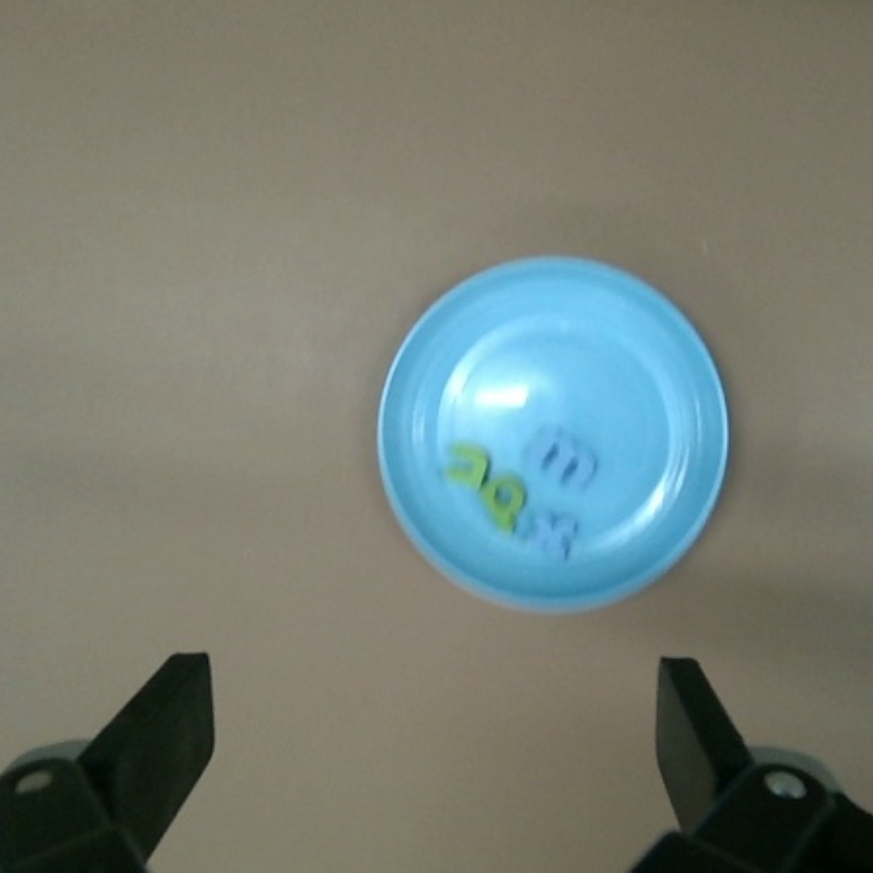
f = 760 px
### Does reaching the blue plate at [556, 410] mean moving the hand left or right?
right

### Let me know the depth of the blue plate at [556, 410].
450 mm

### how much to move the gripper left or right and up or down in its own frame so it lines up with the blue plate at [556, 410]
right 54 mm and up 39 mm

